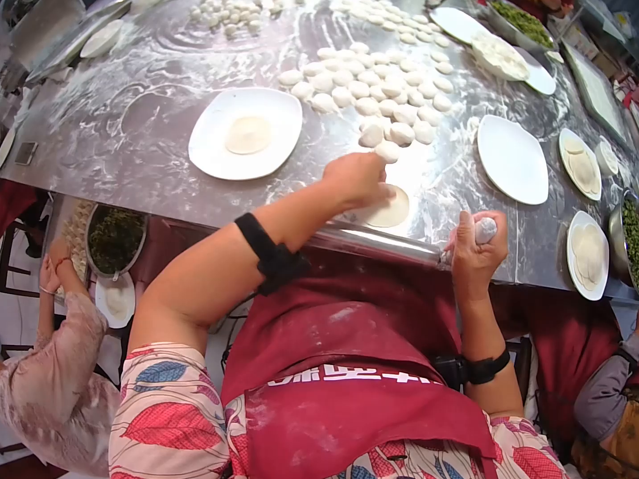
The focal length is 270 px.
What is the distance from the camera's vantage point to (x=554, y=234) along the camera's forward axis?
0.390 m

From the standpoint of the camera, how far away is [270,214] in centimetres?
26.7

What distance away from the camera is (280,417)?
0.200 meters

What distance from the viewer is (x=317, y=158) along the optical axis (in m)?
0.409

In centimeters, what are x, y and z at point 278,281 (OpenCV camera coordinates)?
(-4.7, 4.7, 30.6)

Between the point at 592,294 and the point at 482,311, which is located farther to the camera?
the point at 592,294

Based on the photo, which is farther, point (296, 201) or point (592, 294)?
point (592, 294)

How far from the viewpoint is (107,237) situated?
59.7cm

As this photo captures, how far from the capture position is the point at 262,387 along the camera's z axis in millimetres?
252

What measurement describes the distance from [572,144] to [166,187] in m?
0.880

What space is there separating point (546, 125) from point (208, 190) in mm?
752

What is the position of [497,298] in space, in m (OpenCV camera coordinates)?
(0.544, 0.183, 0.696)

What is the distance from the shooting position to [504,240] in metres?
0.267

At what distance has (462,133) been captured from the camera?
0.424 metres

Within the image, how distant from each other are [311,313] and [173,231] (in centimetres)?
70.2

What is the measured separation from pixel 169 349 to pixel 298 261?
0.551ft

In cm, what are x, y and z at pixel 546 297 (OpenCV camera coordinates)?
(64.3, 16.8, 56.5)

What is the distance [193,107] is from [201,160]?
0.450 feet

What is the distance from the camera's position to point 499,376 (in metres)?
0.280

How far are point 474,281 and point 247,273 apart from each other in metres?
0.254

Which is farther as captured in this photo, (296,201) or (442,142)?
(442,142)
